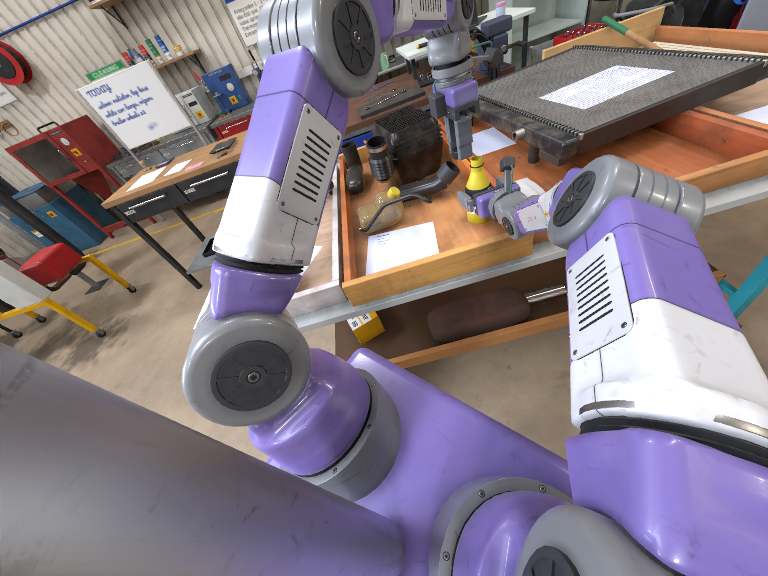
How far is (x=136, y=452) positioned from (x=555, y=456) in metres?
0.366

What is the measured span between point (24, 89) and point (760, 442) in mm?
6212

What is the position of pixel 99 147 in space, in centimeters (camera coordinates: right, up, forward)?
(-364.0, 179.8, 372.7)

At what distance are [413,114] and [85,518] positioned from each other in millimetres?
1195

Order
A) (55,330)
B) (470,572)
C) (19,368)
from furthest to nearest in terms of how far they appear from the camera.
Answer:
(55,330), (470,572), (19,368)

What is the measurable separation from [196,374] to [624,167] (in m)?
0.409

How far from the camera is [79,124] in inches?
140.05

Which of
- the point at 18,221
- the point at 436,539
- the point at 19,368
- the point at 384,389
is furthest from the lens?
the point at 18,221

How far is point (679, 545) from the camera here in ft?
0.355

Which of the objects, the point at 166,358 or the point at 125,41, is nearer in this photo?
the point at 166,358

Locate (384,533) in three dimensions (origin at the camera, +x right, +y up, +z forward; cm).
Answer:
(0.0, -20.6, 24.4)

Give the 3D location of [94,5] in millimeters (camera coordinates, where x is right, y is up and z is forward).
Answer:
(-2963, 2892, 2981)

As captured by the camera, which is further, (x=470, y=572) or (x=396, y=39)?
(x=396, y=39)

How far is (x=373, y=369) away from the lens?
1.436 ft

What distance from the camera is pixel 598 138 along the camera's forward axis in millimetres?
794

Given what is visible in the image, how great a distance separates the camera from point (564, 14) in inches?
122.56

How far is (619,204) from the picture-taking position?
0.242 m

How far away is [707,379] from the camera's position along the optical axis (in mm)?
145

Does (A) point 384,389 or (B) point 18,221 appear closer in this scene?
(A) point 384,389

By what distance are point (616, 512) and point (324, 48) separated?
365mm

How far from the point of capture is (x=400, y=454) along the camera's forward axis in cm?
34.9

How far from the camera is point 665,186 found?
252 millimetres

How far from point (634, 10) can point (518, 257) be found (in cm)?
272.1
